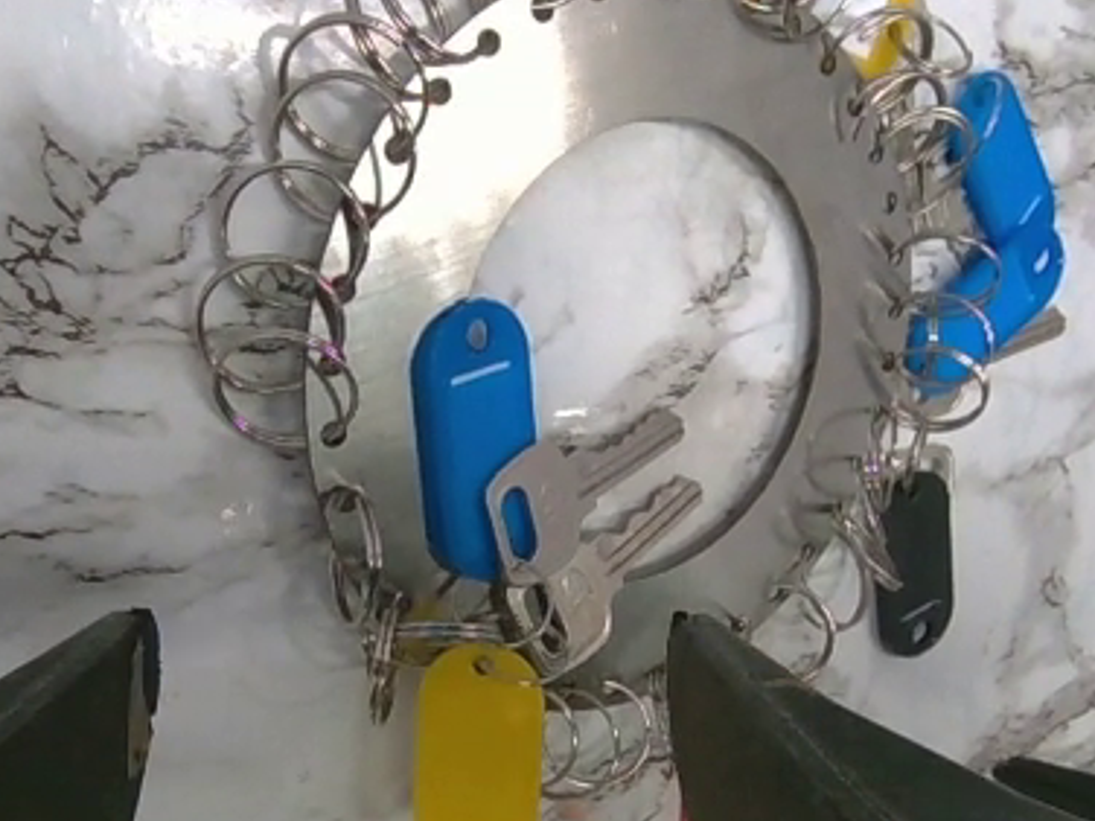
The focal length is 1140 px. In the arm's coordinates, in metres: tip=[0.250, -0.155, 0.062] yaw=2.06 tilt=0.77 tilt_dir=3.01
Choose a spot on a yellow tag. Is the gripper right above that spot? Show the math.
Yellow tag: at (479, 706)
Spot straight below the gripper: (273, 537)
Offset right in the image ≈ 0.029 m
Offset up in the image ≈ -0.029 m
Image right, in the arm's axes = (cos(yaw), sin(yaw)) = (cos(2.06), sin(2.06)) = (-0.470, 0.883)
Image up, in the arm's axes = (-sin(yaw), cos(yaw)) = (-0.883, -0.470)
Move = offset right × image right + offset up × image up = 0.029 × (-0.470, 0.883) + (-0.029) × (-0.883, -0.470) = (0.012, 0.039) m
New position = tip + move = (0.250, -0.155) + (0.012, 0.039) = (0.262, -0.116) m
Length of the move = √(0.012² + 0.039²) = 0.041 m
Lined up (within 0.02 m)? 0.041 ≥ 0.02, so no
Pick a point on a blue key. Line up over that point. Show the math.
Blue key: at (470, 365)
Spot straight below the gripper: (273, 537)
Offset right in the image ≈ 0.031 m
Offset up in the image ≈ 0.029 m
Image right, in the arm's axes = (cos(yaw), sin(yaw)) = (cos(2.06), sin(2.06)) = (-0.470, 0.883)
Image up, in the arm's axes = (-sin(yaw), cos(yaw)) = (-0.883, -0.470)
Move = offset right × image right + offset up × image up = 0.031 × (-0.470, 0.883) + 0.029 × (-0.883, -0.470) = (-0.040, 0.014) m
New position = tip + move = (0.250, -0.155) + (-0.040, 0.014) = (0.210, -0.141) m
Length of the move = √((-0.040)² + 0.014²) = 0.042 m
Already lined up (within 0.02 m)? 0.042 ≥ 0.02, so no
